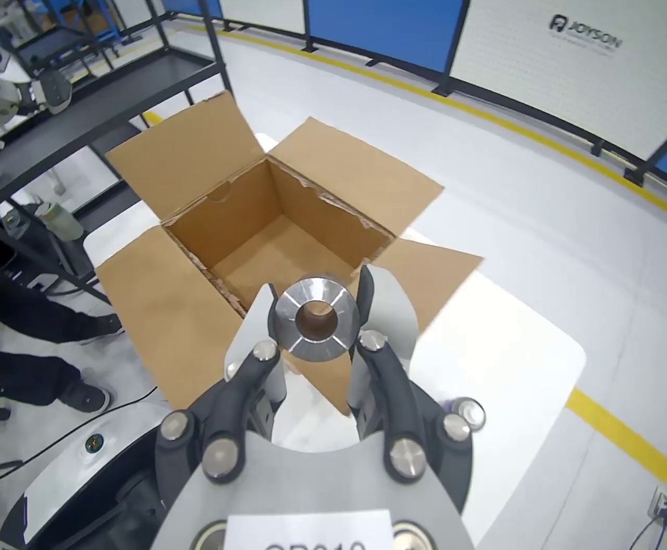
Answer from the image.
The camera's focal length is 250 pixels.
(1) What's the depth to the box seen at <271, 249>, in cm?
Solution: approximately 54.9 cm
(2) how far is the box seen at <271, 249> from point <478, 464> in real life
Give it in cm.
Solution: approximately 51.4 cm
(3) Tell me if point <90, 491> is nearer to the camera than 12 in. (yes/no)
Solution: no
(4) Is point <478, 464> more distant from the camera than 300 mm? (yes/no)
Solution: yes
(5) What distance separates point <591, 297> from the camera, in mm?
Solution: approximately 1108 mm
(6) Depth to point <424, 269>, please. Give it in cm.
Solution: approximately 29.2 cm
